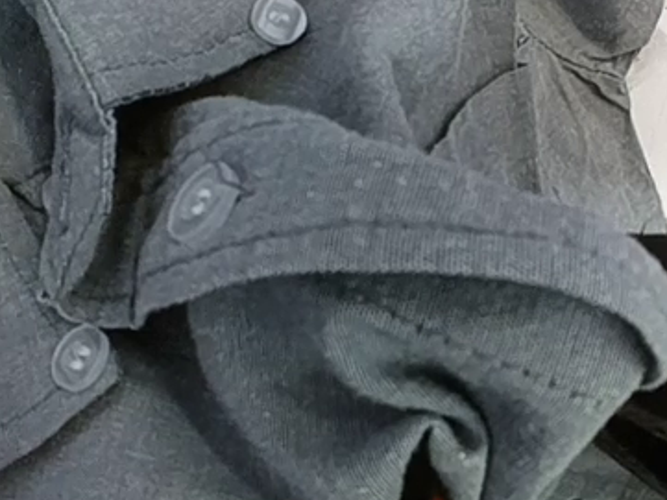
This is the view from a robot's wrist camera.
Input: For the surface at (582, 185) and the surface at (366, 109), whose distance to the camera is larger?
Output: surface at (582, 185)
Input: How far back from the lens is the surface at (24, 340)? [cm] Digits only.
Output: 9.6
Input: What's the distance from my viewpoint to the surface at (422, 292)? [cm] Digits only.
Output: 6.4
